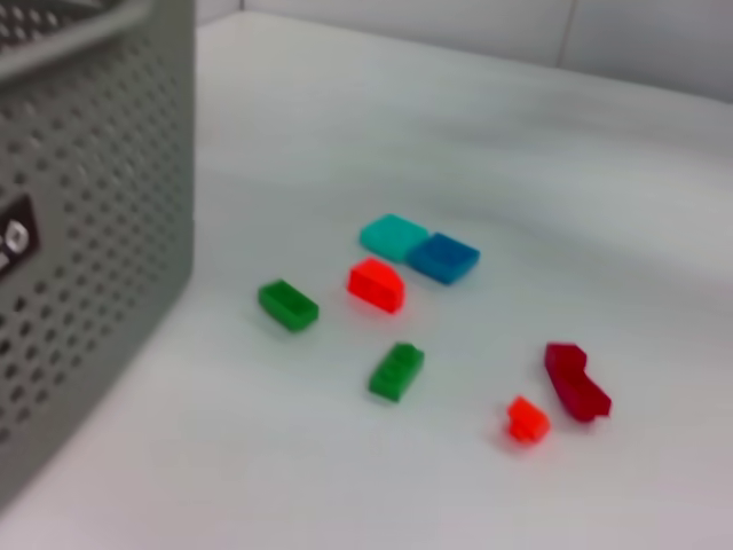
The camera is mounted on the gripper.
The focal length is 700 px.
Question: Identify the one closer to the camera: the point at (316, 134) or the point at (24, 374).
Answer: the point at (24, 374)

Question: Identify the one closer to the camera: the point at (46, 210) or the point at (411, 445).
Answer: the point at (46, 210)

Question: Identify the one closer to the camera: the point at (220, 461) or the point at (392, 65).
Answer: the point at (220, 461)

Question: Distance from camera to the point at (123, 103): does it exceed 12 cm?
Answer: yes

